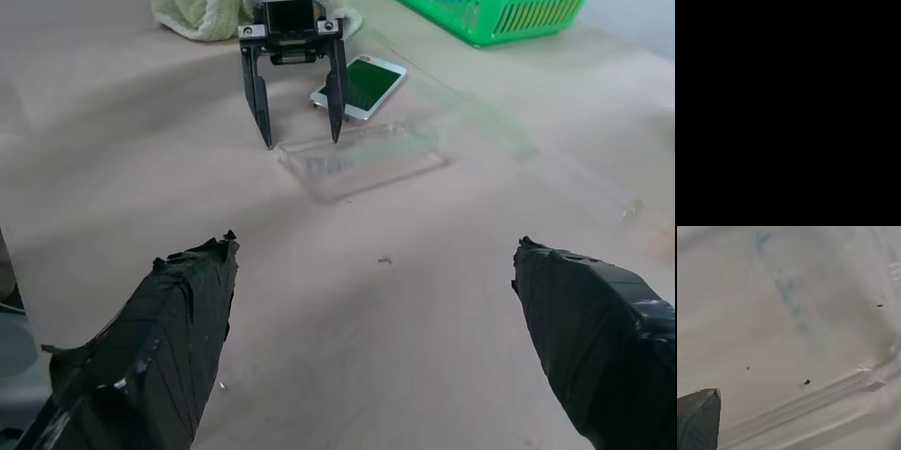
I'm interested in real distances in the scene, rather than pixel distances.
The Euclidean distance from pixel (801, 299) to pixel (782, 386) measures 2 cm.
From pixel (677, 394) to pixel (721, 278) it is 3 cm.
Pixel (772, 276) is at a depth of 11 cm.
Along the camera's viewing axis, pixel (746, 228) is 12 cm out.
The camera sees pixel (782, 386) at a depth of 10 cm.
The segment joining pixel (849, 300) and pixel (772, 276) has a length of 2 cm.
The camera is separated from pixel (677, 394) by 11 cm.
